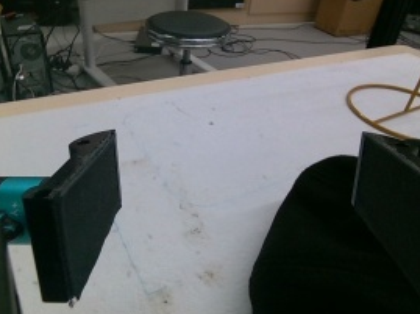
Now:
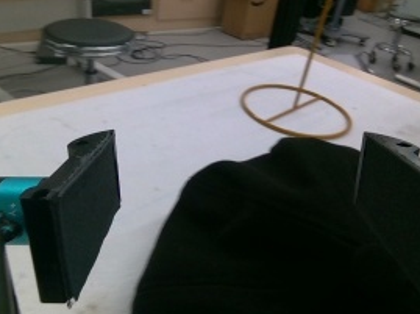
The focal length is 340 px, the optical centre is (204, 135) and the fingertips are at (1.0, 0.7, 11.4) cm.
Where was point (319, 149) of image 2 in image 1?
out of view
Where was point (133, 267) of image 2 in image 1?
[246, 245]
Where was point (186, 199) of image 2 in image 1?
[301, 187]
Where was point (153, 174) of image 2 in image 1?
[261, 162]
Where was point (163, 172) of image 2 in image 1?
[270, 162]
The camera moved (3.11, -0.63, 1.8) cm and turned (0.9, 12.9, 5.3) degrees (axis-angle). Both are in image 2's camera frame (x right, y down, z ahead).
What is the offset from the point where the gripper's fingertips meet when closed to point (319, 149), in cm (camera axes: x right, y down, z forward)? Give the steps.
In image 1: out of view, so can't triangulate
Depth by eye ≈ 20.6 cm
Right of the camera = (x - centre x) * depth / focal length = (319 - 204) * 20.6 / 340 = 7.0 cm
Down from the camera = (y - centre y) * depth / focal length = (149 - 135) * 20.6 / 340 = 0.8 cm
From the fingertips = (right, down, depth) - fingertips = (7.0, 0.8, 20.6) - (1.0, 0.7, 11.4) = (6.0, 0.1, 9.2) cm
Between the fingers? no
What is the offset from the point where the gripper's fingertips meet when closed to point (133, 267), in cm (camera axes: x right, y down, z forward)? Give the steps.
In image 1: (246, 245)
Lens distortion: small
With the camera's turn undone = (246, 245) rotated by (-0.9, -12.9, -5.3) degrees = (179, 249)
Parallax in x = 179 - 133 = 46 px
Pixels from centre = 179 - 204 = -25 px
Depth = (focal length * move right - pixels from centre * move ahead) / parallax = (340 * 3.11 - (-25) * 1.8) / 46 = (1057.4 - (-45)) / 46 = 1102.4 / 46 = 24.0 cm
Right of the camera = (x - centre x) * depth / focal length = (133 - 204) * 24.0 / 340 = -5.0 cm
Down from the camera = (y - centre y) * depth / focal length = (267 - 135) * 24.0 / 340 = 9.3 cm
From the fingertips = (right, down, depth) - fingertips = (-5.0, 9.3, 24.0) - (1.0, 0.7, 11.4) = (-6.0, 8.6, 12.6) cm
Between the fingers? no
